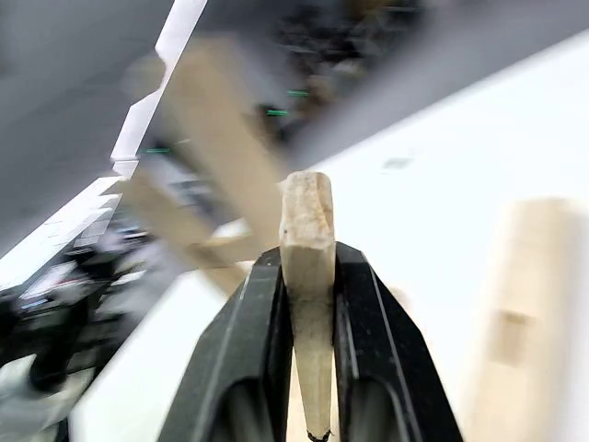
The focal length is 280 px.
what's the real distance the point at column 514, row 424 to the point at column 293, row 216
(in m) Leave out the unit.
0.156

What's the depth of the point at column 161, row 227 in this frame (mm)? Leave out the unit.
240

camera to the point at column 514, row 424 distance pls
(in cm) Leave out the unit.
13.3

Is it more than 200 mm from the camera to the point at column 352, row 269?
no

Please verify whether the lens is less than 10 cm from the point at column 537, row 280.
no

